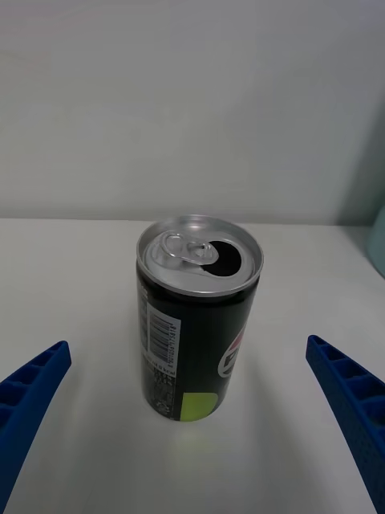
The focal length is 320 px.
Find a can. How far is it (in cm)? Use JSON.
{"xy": [197, 321], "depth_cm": 11.8}
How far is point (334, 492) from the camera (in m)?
0.151
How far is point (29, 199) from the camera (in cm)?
32.7
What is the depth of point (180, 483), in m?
0.149
